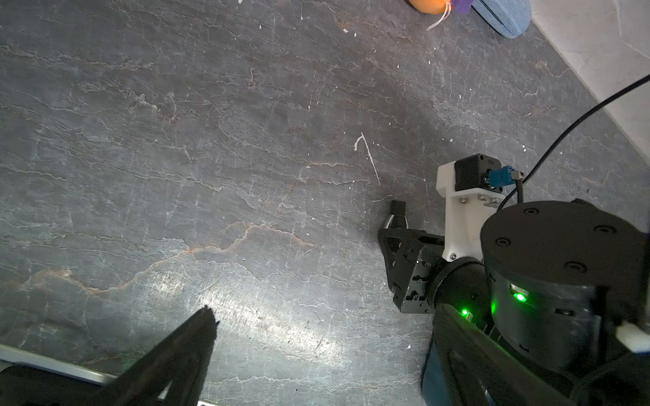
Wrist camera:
In this image, which is closer: the surface at (243,340) or the surface at (566,270)?
The surface at (566,270)
How far does the surface at (163,157) lie from the point of view of this shot?
0.229 m
does the surface at (139,20) sit further than 0.1 m away from the lens
Write 1 for yes and 0 for no.
1
Distance from the surface at (566,270) to the surface at (241,62)?
0.305 m
Tell me the distance from the viewpoint to the surface at (178,179).
0.233 m
distance camera the surface at (241,62)
0.255 m
